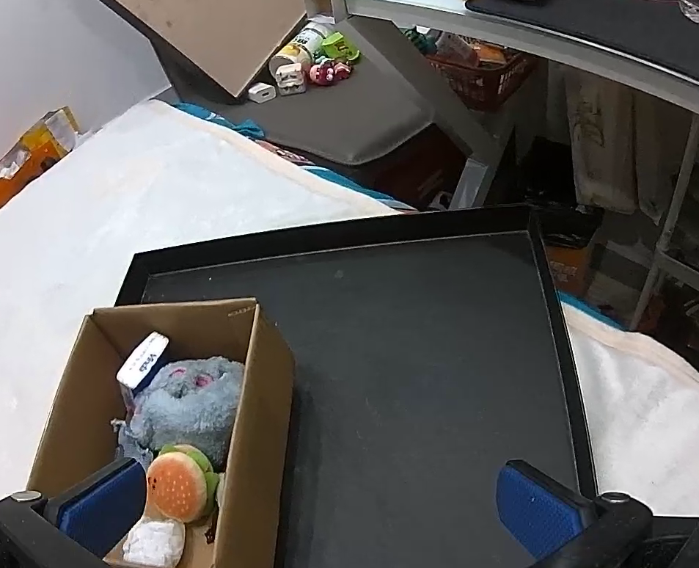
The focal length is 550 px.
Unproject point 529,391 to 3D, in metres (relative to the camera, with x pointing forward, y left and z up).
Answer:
(0.402, -0.140, -0.081)

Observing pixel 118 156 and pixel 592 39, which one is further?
pixel 118 156

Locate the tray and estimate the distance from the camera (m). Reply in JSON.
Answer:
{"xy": [423, 376], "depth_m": 0.428}

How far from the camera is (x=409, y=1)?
1.347 ft

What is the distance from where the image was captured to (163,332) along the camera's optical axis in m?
0.410

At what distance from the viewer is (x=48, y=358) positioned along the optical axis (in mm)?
517

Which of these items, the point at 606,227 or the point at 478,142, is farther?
the point at 606,227

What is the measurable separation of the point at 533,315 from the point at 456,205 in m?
0.449

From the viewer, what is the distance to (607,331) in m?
0.413

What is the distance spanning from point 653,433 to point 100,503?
379 mm

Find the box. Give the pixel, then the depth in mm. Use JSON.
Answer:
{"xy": [265, 435], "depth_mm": 351}

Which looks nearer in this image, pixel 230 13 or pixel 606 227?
pixel 230 13

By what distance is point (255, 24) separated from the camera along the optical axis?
87.8 cm

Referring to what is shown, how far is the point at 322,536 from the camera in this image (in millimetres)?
354

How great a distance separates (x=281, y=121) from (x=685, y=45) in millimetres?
596

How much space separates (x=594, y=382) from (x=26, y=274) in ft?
2.177

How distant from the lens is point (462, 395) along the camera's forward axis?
1.346 ft

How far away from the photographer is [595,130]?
0.664 metres

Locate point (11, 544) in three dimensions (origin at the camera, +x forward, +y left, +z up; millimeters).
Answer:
(66, 53, -40)

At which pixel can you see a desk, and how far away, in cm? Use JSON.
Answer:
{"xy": [672, 46], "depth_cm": 30.9}
